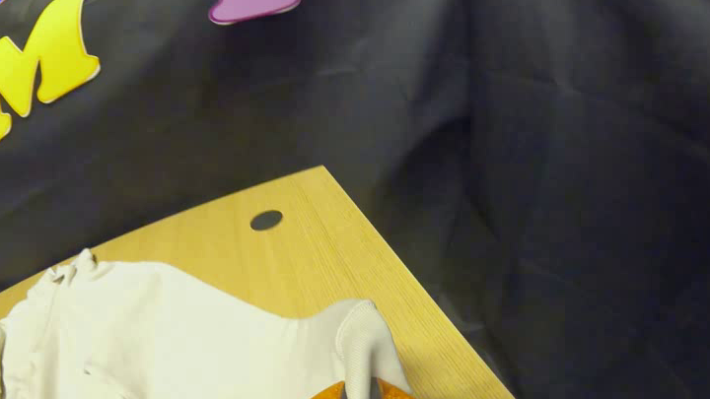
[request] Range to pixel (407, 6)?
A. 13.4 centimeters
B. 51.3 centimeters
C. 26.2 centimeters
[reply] B
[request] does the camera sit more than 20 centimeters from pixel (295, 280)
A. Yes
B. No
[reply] A
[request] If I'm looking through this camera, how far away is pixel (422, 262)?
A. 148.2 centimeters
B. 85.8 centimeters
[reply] B
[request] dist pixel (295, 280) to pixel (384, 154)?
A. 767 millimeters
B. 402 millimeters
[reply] B
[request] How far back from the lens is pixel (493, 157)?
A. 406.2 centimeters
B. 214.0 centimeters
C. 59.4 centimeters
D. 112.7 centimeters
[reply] C
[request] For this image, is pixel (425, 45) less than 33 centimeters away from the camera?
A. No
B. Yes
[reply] A
